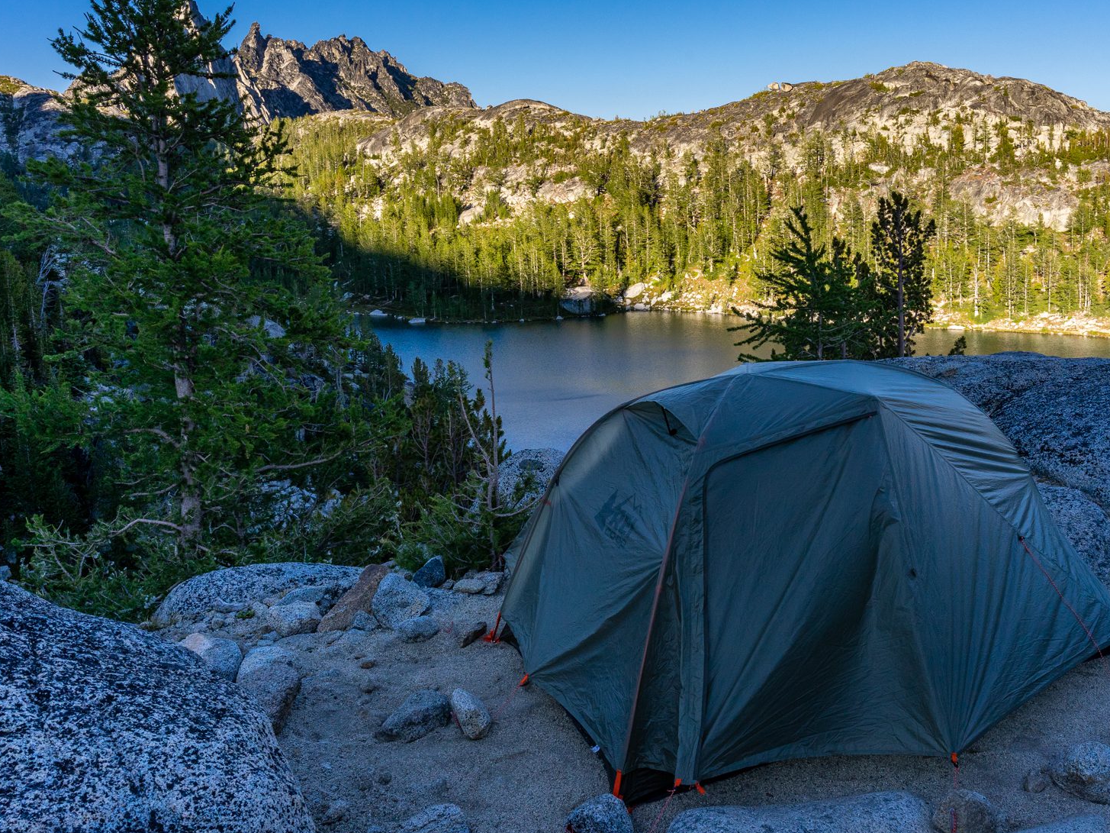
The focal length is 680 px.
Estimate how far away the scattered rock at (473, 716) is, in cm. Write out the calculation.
Endpoints: (457, 688), (483, 736)
Real span ≈ 37.7 cm
Apparent span = sqrt((483 - 457)^2 + (736 - 688)^2) = 55 px
Depth = focal length * real span / apparent span = 680 * 37.7 / 55 = 466.1 cm
